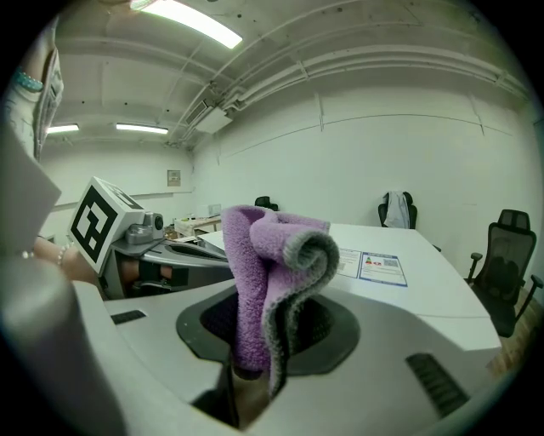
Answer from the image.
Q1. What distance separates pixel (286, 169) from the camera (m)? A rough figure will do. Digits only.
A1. 2.0

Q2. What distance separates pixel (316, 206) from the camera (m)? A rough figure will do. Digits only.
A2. 1.8

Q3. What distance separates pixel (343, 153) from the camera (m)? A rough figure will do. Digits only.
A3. 1.5

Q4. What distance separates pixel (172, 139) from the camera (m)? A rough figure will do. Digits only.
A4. 3.0

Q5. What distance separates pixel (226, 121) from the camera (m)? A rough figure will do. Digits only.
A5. 2.4

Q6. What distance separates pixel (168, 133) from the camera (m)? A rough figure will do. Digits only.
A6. 2.6

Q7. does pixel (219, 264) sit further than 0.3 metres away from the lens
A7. no

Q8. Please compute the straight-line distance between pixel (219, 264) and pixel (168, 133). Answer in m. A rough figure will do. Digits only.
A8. 4.5

